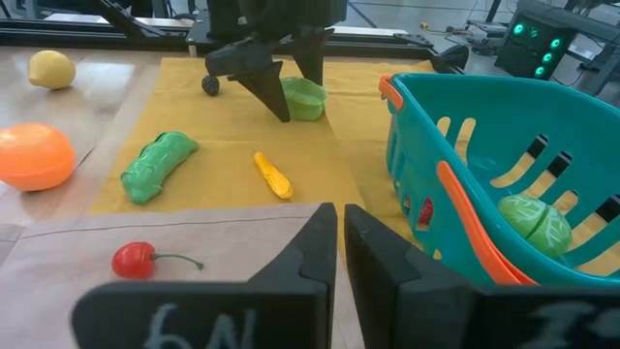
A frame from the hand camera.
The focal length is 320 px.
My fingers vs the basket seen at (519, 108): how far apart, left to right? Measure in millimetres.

right by 186 millimetres

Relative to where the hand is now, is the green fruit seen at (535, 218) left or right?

right

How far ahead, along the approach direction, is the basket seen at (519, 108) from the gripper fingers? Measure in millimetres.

200 millimetres

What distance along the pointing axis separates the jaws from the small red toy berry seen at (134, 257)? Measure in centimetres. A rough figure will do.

7 centimetres

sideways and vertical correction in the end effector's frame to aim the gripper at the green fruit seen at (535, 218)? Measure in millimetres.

right by 155 millimetres, down by 57 millimetres

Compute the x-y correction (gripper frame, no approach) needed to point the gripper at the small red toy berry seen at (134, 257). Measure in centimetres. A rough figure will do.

left by 12 centimetres, down by 7 centimetres

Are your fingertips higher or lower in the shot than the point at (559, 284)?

higher

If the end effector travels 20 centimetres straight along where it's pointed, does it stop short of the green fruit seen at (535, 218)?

no

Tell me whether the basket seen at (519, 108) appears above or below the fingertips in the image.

above

